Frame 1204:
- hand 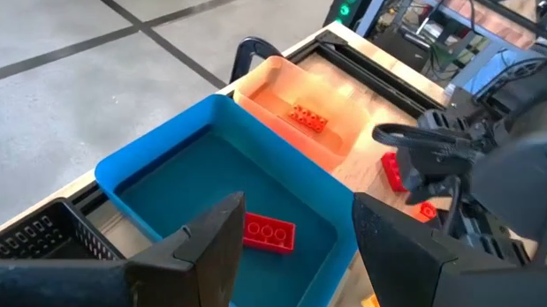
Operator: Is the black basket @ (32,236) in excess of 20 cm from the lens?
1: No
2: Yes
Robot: 2
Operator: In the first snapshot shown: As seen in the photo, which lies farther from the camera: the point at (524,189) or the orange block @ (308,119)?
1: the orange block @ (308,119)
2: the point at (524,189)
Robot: 1
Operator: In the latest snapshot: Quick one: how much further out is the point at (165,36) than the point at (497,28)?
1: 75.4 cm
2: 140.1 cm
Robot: 1
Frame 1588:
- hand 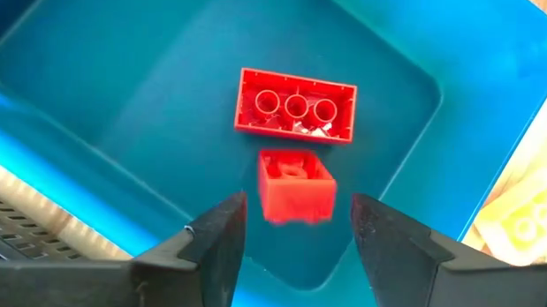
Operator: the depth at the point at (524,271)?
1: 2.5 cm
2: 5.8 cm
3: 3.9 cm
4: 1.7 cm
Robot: 3
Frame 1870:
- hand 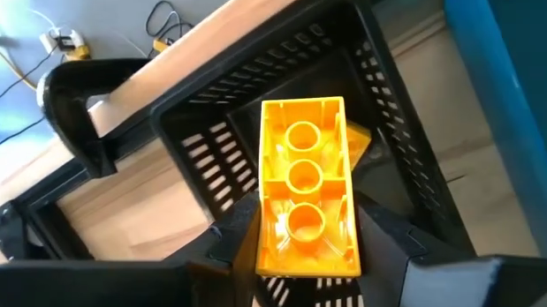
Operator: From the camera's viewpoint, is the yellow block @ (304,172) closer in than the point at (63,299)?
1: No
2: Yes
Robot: 1
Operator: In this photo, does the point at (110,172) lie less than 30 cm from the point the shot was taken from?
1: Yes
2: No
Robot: 1
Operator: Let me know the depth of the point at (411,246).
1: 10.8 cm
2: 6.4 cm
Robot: 2
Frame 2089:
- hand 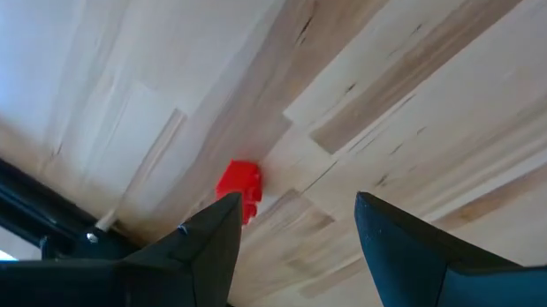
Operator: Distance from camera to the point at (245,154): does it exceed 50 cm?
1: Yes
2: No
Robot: 2
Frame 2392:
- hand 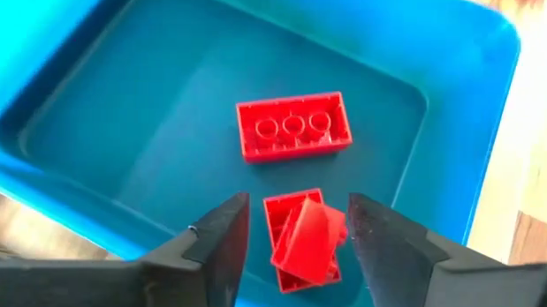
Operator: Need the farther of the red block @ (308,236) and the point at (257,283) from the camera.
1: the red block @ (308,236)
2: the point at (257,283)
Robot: 2
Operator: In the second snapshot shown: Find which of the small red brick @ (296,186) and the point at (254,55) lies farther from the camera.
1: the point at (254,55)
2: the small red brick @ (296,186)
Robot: 1
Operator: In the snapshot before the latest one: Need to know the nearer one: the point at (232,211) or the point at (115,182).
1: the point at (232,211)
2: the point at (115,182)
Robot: 1
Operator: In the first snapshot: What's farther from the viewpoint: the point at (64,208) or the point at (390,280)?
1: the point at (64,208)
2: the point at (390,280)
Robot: 1
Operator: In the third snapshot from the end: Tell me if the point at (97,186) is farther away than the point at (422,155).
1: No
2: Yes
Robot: 2
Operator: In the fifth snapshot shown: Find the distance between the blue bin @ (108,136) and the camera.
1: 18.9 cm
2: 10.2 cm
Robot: 1
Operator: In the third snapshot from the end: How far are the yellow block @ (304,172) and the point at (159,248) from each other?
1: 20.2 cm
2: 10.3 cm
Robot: 1
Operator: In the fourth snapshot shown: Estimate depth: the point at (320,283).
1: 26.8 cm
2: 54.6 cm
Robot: 1
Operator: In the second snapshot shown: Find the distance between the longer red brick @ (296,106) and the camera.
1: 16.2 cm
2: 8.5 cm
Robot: 1
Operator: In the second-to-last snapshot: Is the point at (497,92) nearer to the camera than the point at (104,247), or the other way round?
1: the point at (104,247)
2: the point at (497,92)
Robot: 2
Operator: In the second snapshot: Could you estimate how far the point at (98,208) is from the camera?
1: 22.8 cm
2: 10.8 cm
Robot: 2
